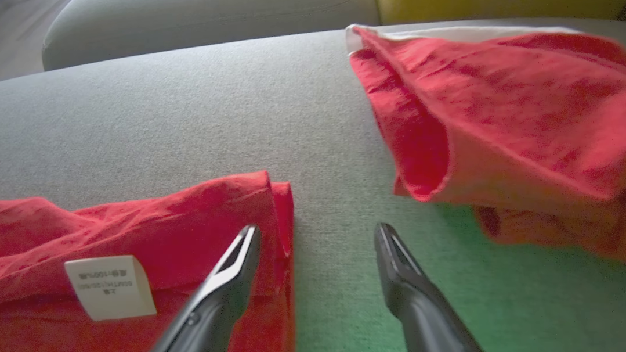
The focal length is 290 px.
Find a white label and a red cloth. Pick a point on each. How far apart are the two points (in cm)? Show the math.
White label: pixel (109, 281), depth ≈ 10.9 cm
Red cloth: pixel (532, 125), depth ≈ 10.1 cm
Offset in the image plane ≈ 16.8 cm
Depth offset = 10.9 − 10.1 = 0.8 cm
Straight-line distance = √(offset in the image plane² + depth offset²) = √(16.8² + 0.8²) = 16.8 cm
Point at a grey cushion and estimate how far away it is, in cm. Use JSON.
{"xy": [134, 15], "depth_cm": 42.1}
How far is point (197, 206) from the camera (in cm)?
11.1
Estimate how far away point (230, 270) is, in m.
0.084
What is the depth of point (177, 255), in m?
0.114
